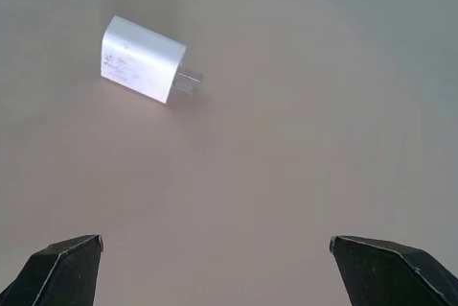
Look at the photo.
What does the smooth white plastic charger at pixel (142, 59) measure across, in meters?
around 0.038 meters
